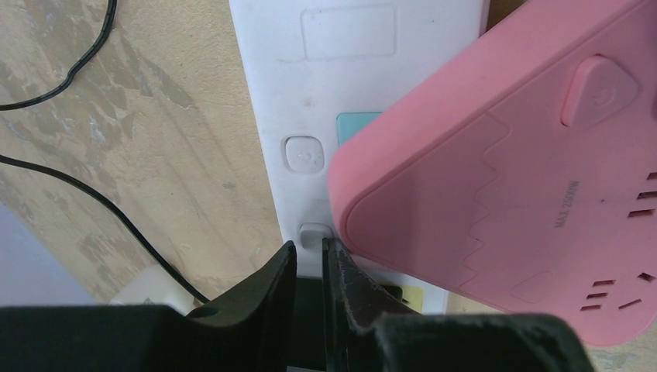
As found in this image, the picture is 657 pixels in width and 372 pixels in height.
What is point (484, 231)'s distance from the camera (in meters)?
0.092

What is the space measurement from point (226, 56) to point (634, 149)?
0.159 meters

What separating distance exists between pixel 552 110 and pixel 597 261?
56 millimetres

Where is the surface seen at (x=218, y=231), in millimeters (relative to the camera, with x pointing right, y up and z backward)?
(-84, -31, -242)

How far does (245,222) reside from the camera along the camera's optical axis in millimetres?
224

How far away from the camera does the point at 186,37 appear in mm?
163

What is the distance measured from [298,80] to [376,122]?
0.091 ft

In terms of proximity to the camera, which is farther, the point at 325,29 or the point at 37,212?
the point at 37,212

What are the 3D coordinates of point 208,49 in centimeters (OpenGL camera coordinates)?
(-6.2, 6.8, -16.3)

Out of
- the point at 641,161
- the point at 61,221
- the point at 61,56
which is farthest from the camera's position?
the point at 61,221

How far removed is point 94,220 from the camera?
30.4cm

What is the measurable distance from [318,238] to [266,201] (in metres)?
0.077

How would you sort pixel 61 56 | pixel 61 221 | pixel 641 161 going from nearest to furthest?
pixel 641 161, pixel 61 56, pixel 61 221

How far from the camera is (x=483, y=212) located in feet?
0.292

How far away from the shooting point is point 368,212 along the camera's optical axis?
0.091 m

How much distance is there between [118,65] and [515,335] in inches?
8.93

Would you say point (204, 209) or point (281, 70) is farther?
point (204, 209)

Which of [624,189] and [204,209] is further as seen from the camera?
[204,209]

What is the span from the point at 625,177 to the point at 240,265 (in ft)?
0.767

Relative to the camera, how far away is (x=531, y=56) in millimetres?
71

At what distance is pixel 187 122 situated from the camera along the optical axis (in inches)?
7.64

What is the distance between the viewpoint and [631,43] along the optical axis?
0.214 feet

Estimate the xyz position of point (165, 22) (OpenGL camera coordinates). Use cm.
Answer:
(-8.3, 8.2, -16.2)
